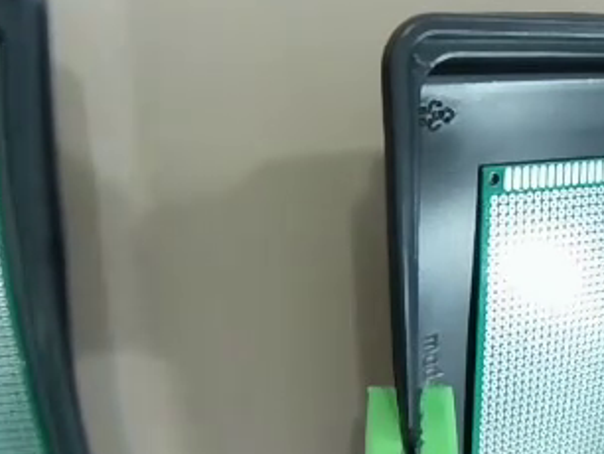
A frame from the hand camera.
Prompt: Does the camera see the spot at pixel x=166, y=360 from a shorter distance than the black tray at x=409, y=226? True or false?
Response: false

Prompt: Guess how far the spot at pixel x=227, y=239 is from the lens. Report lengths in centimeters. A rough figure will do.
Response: 18 centimetres

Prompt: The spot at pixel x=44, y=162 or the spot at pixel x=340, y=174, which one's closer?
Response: the spot at pixel x=44, y=162

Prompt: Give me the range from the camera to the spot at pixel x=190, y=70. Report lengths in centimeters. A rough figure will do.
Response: 17 centimetres

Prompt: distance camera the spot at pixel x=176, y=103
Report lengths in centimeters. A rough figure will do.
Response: 17 centimetres

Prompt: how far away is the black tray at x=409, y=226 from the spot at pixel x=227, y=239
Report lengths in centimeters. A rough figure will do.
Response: 7 centimetres

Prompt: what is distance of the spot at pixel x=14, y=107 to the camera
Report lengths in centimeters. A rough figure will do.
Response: 13 centimetres

